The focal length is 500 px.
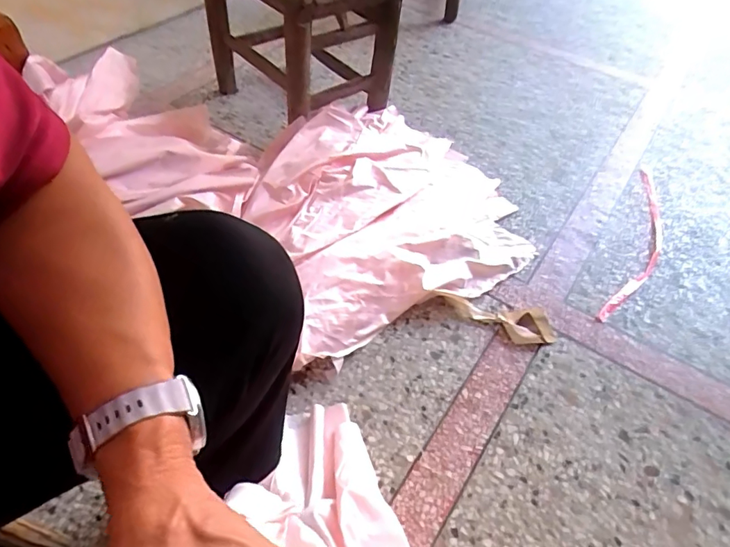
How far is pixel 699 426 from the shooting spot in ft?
2.37

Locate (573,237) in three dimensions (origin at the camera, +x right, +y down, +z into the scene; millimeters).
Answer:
(398, -68, 951)

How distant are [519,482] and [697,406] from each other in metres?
0.31

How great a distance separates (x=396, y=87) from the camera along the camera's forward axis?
1212mm

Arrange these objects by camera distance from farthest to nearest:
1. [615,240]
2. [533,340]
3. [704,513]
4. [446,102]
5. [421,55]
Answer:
[421,55] > [446,102] > [615,240] > [533,340] > [704,513]

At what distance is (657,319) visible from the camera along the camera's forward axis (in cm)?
83.5

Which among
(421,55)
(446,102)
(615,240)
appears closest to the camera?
(615,240)

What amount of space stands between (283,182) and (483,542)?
0.63 metres

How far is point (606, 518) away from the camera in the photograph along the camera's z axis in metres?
0.63

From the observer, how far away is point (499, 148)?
1.09 metres

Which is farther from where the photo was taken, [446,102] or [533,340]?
[446,102]

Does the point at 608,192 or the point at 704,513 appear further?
the point at 608,192

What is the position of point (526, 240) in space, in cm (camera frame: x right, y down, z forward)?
(30.2, -6.2, 93.3)

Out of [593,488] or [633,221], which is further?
[633,221]

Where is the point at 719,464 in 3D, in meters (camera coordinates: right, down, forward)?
(0.492, 0.265, 0.690)

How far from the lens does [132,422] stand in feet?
0.76

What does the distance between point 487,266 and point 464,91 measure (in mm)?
531

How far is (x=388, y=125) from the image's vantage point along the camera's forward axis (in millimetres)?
1077

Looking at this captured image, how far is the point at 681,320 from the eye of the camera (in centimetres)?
83.4

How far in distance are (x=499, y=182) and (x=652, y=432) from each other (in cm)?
52.4

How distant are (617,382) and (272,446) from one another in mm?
538

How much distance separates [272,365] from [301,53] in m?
0.67

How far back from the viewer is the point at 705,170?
3.518ft
